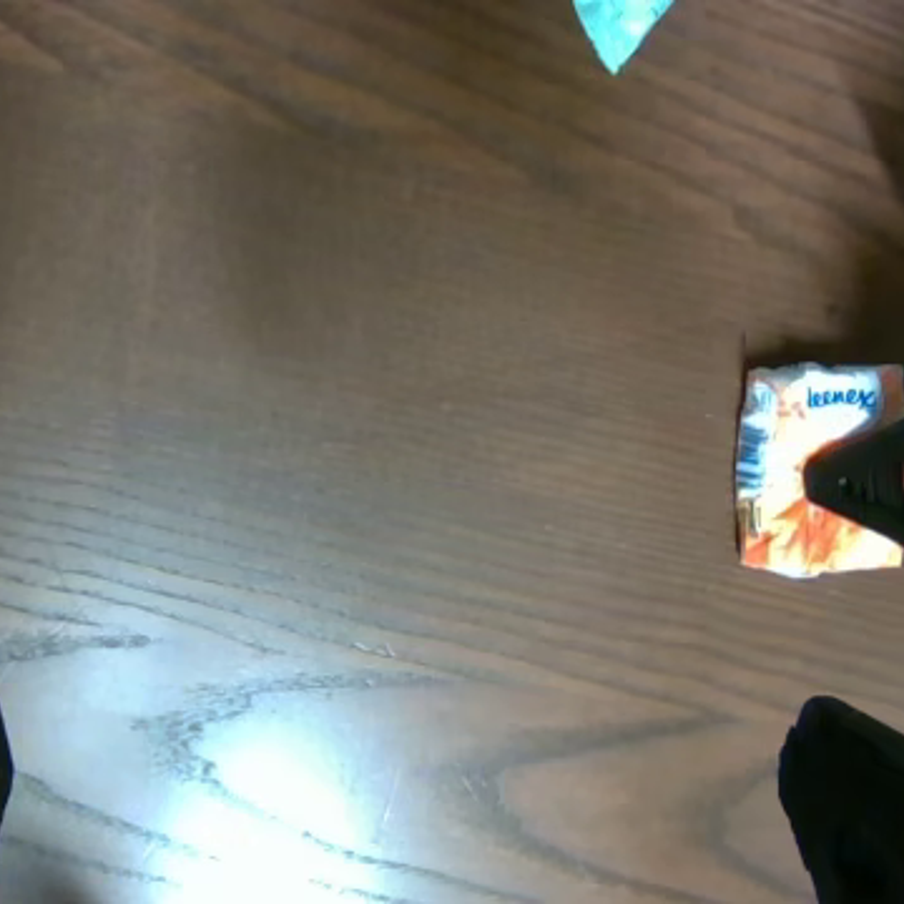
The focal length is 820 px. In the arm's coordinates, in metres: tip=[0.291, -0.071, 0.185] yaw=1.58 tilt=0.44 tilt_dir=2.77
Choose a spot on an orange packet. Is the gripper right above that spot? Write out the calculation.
Orange packet: at (812, 405)
Where the gripper would land: (292, 520)
Gap right in the image ~ 0.188 m
Gap up in the image ~ 0.041 m
Image right, in the arm's axes = (cos(yaw), sin(yaw)) = (cos(1.58), sin(1.58)) = (-0.009, 1.000)
Image up, in the arm's axes = (-sin(yaw), cos(yaw)) = (-1.000, -0.009)
Move = gap right * image right + gap up * image up = 0.188 * (-0.009, 1.000) + 0.041 * (-1.000, -0.009) = (-0.043, 0.188) m
Goal = tip + move = (0.291, -0.071) + (-0.043, 0.188) = (0.248, 0.117) m
Distance to move = sqrt((-0.043)**2 + 0.188**2) = 0.193 m
Lined up (within 0.02 m)? 0.193 >= 0.02, so no
